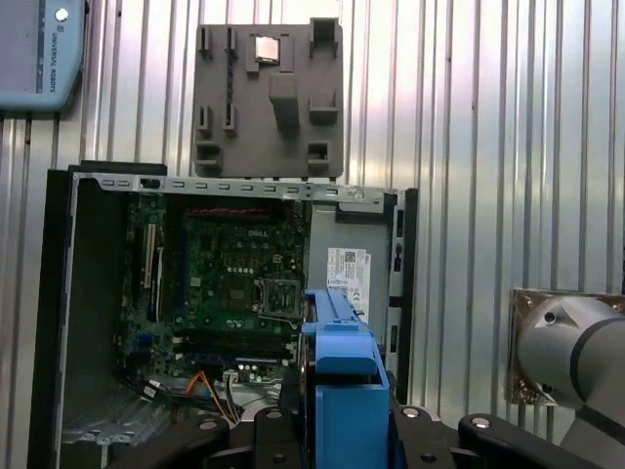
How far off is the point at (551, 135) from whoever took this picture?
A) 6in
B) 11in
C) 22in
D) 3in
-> C
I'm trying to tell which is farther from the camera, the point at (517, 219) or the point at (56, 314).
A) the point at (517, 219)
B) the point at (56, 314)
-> A
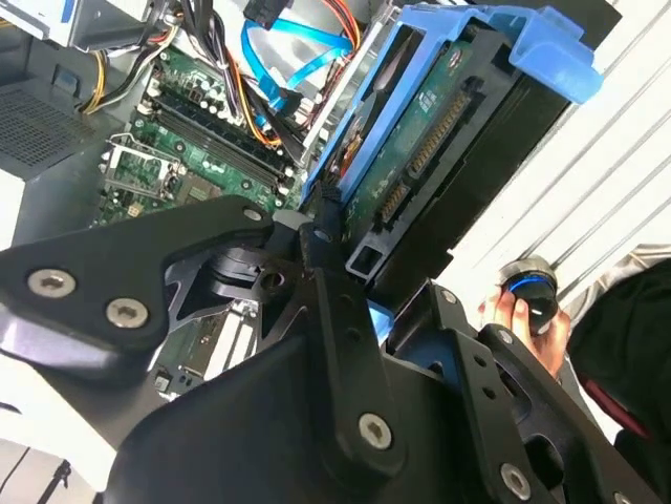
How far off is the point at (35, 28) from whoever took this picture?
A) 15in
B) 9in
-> B
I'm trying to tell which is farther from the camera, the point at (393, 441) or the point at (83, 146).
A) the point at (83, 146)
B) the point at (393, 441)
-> A
